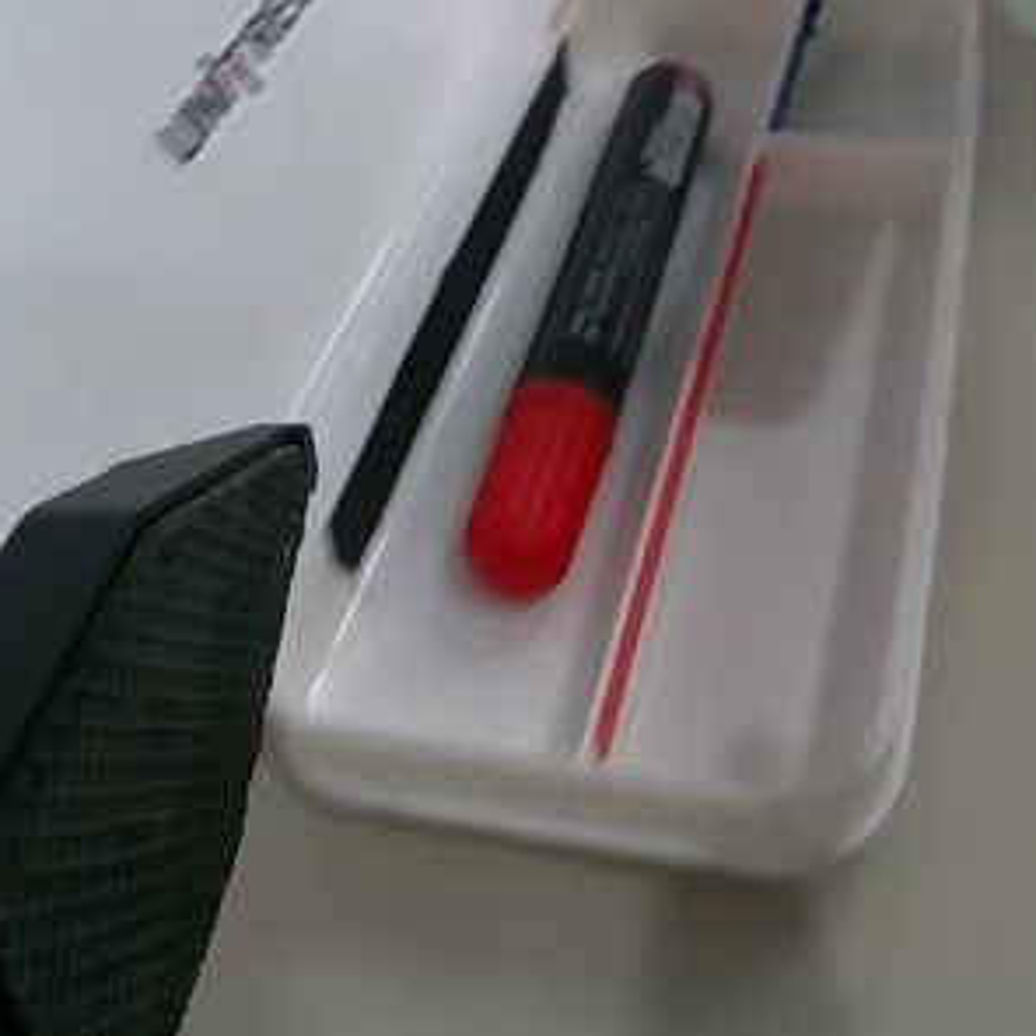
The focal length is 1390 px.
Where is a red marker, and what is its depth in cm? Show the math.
Position in the image: (561, 421)
Edge pixels: (544, 314), (640, 347)
Apparent size = √((640 − 544)² + (347 − 314)²) = 102 px
True size ≈ 1.7 cm
Depth = focal length × true size ÷ apparent size = 1390 × 1.7 ÷ 102 = 23.2 cm
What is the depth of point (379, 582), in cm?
20.9
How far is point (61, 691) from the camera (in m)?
0.064
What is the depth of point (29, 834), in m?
0.061
